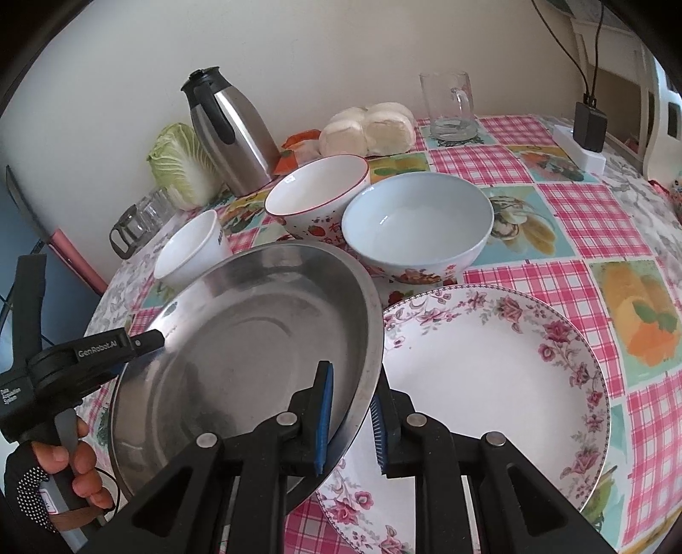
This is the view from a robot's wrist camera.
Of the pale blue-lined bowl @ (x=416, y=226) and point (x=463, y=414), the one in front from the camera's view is point (x=463, y=414).
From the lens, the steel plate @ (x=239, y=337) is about 18.8 cm away.
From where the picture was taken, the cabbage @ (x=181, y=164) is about 41.1 cm away.
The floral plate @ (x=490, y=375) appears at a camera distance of 14.4 cm.
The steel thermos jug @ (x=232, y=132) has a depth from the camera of 32.4 cm.
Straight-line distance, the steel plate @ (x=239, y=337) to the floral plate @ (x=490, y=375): 18.1 cm.
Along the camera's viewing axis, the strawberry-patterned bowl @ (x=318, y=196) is 28.6 cm out.
